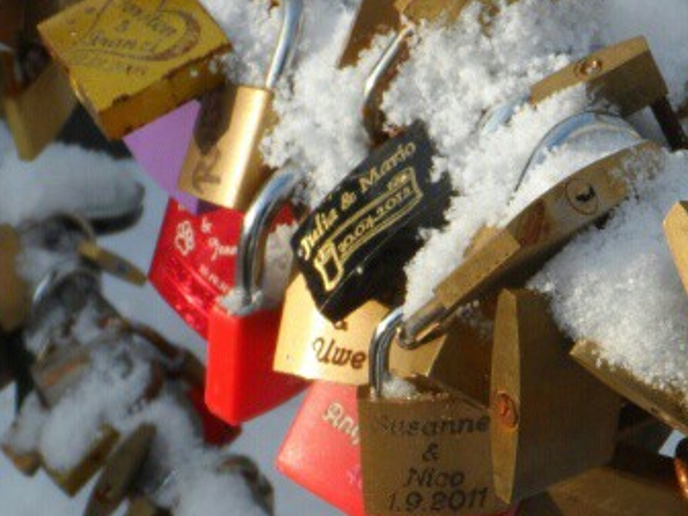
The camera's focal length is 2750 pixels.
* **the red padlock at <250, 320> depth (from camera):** 27 in
